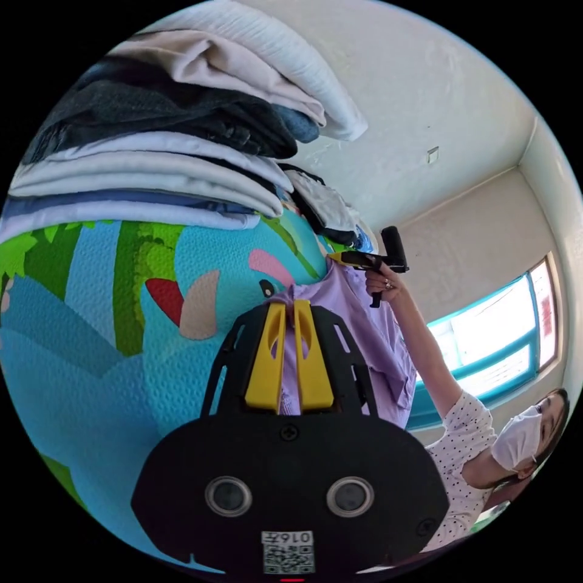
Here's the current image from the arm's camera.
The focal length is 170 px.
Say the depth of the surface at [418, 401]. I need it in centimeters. 161.3 cm.
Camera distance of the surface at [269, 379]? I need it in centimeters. 6.9 cm.
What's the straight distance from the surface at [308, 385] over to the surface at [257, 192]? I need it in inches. 6.6 in.
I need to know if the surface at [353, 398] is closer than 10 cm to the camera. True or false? True.
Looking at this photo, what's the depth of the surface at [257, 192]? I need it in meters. 0.148 m.
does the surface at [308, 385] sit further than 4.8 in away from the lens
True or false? False.
